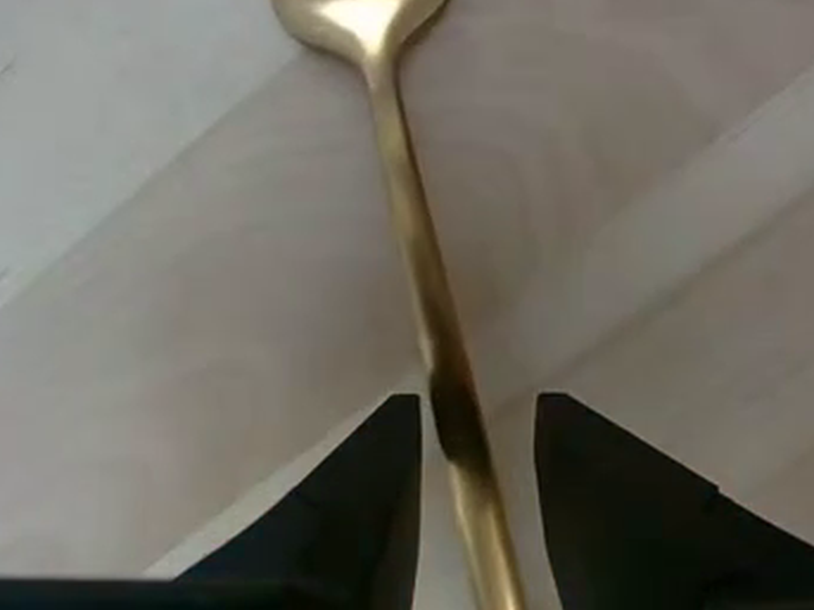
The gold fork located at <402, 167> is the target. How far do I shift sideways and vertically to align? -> 0.010 metres to the left / 0.034 metres up
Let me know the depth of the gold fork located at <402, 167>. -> 0.109 metres
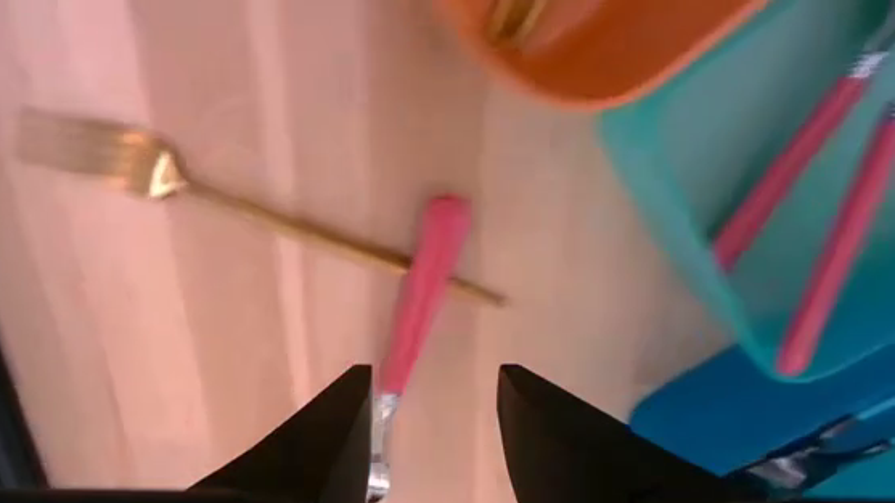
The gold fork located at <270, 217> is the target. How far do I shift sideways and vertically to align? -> 0.061 metres to the left / 0.009 metres up
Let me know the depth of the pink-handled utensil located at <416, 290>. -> 0.233 metres
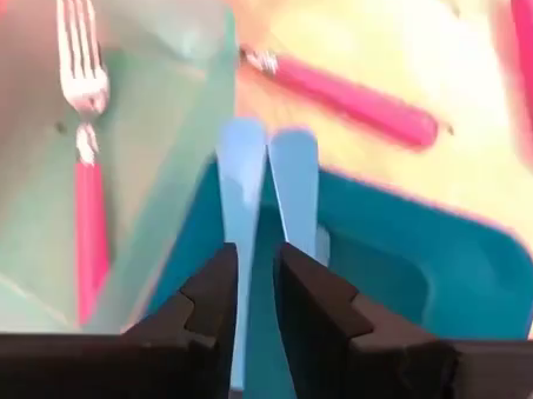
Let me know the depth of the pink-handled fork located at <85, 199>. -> 0.214 metres
